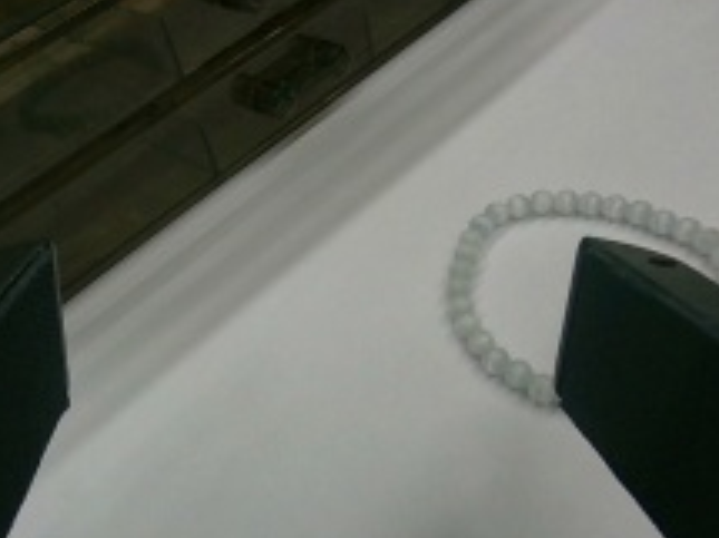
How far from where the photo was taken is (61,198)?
0.607 ft

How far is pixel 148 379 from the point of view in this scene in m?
0.17

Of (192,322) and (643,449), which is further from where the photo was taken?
(192,322)

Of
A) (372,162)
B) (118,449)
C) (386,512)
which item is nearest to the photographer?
(386,512)

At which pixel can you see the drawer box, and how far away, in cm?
(142, 61), 18.9 cm

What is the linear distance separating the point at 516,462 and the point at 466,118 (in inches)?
4.73

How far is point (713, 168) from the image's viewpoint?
0.638 feet

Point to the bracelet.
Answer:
(466, 289)

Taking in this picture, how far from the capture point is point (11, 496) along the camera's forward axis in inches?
3.31

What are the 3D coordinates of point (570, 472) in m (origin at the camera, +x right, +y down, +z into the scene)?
(0.039, 0.038, 0.140)

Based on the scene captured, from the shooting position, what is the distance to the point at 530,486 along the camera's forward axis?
13.9 cm

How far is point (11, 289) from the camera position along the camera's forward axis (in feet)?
0.29

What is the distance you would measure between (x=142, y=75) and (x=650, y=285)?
144mm

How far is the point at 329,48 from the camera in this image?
23.6 centimetres

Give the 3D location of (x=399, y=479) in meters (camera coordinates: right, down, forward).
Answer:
(0.008, 0.042, 0.144)

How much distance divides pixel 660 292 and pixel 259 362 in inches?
3.99

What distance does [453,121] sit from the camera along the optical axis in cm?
23.0

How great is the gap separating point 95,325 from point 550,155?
0.438ft

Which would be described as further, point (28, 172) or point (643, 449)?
point (28, 172)
